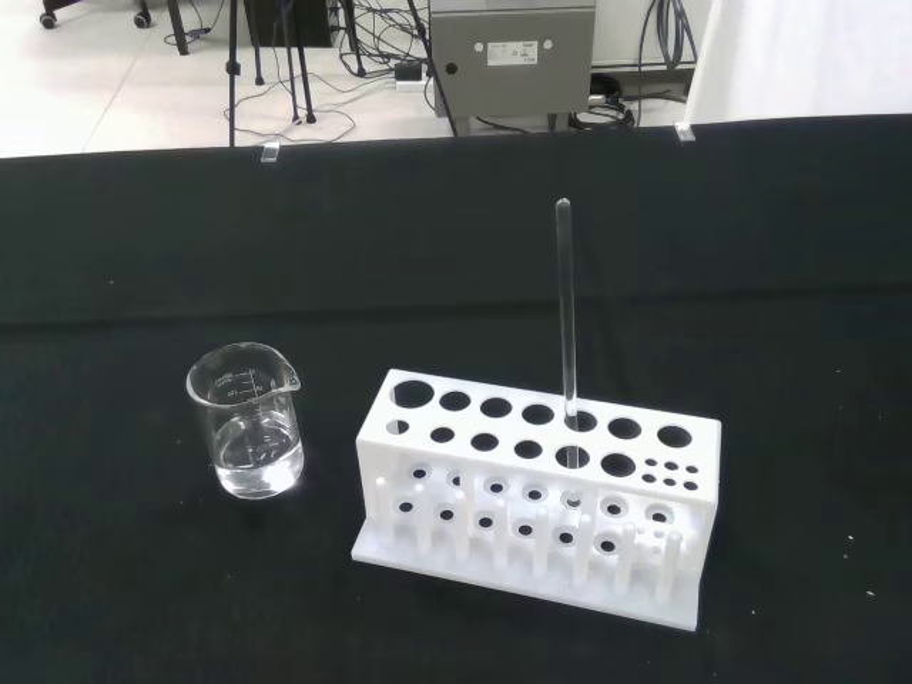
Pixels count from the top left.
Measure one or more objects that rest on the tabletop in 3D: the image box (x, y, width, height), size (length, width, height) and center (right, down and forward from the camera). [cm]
- white test tube rack: [352, 370, 369, 260]; [22.5, 10.1, 8.9]; [5.2, 10.1, 58.0] cm
- clear glass beaker: [187, 342, 118, 157]; [7.3, 6.9, 9.4]; [-14.8, 5.8, 63.3] cm

